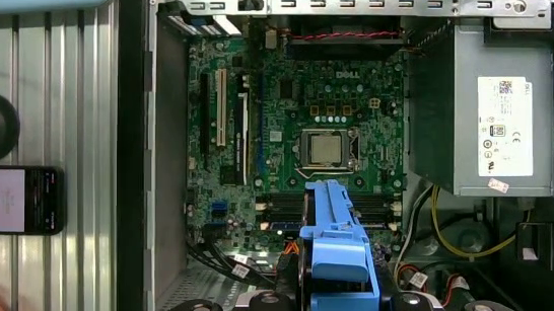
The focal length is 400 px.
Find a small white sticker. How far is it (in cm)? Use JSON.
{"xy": [487, 119], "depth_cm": 31.2}
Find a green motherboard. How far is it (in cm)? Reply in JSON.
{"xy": [319, 119], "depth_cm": 44.6}
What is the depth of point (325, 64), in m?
0.453
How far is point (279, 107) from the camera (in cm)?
45.3
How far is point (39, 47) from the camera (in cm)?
47.3
